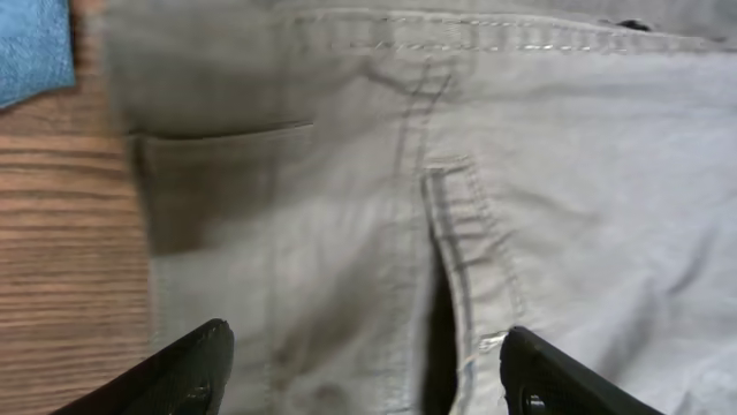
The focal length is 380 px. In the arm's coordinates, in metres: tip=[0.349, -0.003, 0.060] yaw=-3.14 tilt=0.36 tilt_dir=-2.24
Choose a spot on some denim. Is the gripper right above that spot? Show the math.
Denim: at (37, 63)
Spot straight below the gripper: (330, 256)
Gap right in the image ~ -0.094 m
Gap up in the image ~ 0.072 m
Image right, in the arm's axes = (cos(yaw), sin(yaw)) = (cos(-3.14), sin(-3.14)) = (-1.000, -0.002)
Image up, in the arm's axes = (-sin(yaw), cos(yaw)) = (0.002, -1.000)
Move = gap right * image right + gap up * image up = -0.094 * (-1.000, -0.002) + 0.072 * (0.002, -1.000) = (0.094, -0.072) m
New position = tip + move = (0.349, -0.003) + (0.094, -0.072) = (0.443, -0.075) m
Distance to move = sqrt(0.094**2 + (-0.072)**2) = 0.118 m
Lined up (within 0.02 m)? 0.118 >= 0.02, so no
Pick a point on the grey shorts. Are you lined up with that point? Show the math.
Grey shorts: at (387, 153)
Spot straight below the gripper: (330, 256)
Gap right in the image ~ 0.024 m
Gap up in the image ~ 0.045 m
Image right, in the arm's axes = (cos(yaw), sin(yaw)) = (cos(-3.14), sin(-3.14)) = (-1.000, -0.002)
Image up, in the arm's axes = (-sin(yaw), cos(yaw)) = (0.002, -1.000)
Move = gap right * image right + gap up * image up = 0.024 * (-1.000, -0.002) + 0.045 * (0.002, -1.000) = (-0.024, -0.045) m
New position = tip + move = (0.349, -0.003) + (-0.024, -0.045) = (0.325, -0.048) m
Distance to move = sqrt((-0.024)**2 + (-0.045)**2) = 0.051 m
Lined up (within 0.02 m)? 0.051 >= 0.02, so no
